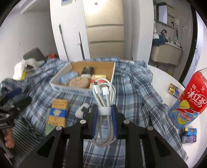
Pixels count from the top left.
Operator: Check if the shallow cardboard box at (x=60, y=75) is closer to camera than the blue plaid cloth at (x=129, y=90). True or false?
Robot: False.
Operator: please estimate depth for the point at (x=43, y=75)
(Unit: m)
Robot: Roughly 0.364 m.
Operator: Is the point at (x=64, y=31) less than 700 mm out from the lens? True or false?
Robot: False.
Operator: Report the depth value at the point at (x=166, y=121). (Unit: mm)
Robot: Roughly 163 mm.
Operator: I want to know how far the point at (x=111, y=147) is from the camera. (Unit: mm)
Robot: Roughly 143 mm.
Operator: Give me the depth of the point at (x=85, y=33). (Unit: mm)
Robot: Roughly 1325 mm.
